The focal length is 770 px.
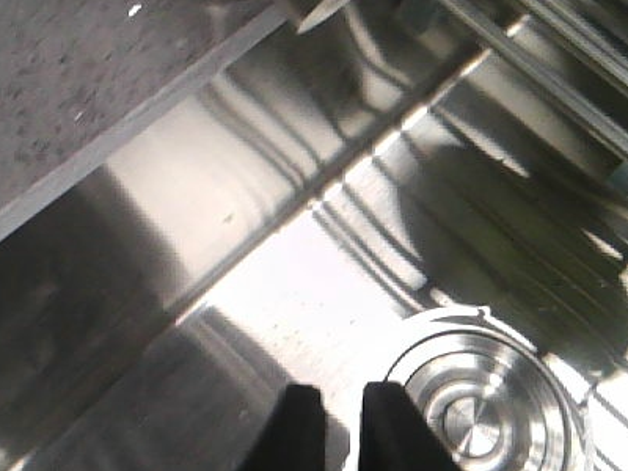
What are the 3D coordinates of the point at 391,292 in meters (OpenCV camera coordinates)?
(0.046, 0.035, 0.465)

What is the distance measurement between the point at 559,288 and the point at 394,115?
0.474ft

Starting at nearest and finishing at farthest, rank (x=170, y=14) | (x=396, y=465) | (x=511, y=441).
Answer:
(x=396, y=465)
(x=170, y=14)
(x=511, y=441)

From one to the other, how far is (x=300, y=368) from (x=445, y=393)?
0.09m

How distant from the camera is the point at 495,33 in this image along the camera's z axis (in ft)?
1.12

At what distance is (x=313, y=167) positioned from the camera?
44.4cm

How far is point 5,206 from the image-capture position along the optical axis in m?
0.24

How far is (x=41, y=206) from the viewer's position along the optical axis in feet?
0.81

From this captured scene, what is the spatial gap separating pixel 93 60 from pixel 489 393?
30.0cm

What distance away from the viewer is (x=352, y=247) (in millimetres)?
472

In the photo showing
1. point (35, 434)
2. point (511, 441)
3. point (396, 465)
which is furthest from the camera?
point (511, 441)

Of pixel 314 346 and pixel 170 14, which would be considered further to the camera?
pixel 314 346

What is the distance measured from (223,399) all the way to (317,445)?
1.147 feet

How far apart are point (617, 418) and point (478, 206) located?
0.14m

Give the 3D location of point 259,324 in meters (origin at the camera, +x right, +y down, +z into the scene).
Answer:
(-0.032, 0.052, 0.449)

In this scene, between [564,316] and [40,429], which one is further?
[564,316]

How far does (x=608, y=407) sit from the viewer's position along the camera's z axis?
1.476ft

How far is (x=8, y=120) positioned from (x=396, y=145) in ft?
0.93

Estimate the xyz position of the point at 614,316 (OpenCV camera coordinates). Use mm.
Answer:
(178, 48, 468)

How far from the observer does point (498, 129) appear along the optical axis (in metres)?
0.49

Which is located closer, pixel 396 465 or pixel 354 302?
pixel 396 465

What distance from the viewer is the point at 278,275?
1.508 feet

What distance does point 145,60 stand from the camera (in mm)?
267
